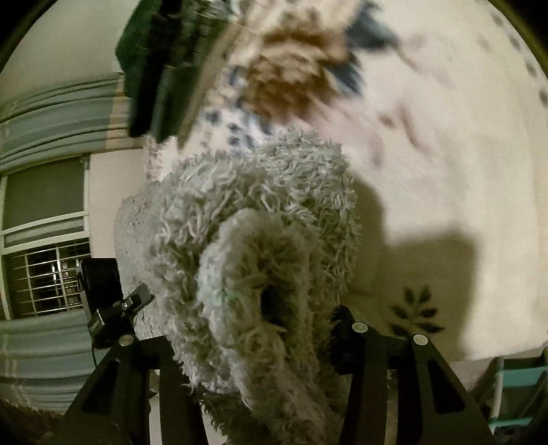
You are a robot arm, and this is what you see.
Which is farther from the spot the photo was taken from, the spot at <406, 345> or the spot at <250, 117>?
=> The spot at <250, 117>
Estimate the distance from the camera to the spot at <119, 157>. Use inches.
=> 55.0 inches
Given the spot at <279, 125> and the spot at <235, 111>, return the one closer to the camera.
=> The spot at <279, 125>
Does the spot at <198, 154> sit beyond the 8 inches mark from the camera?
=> Yes
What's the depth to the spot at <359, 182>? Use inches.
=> 6.6 inches
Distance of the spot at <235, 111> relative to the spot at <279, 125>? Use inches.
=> 4.5 inches
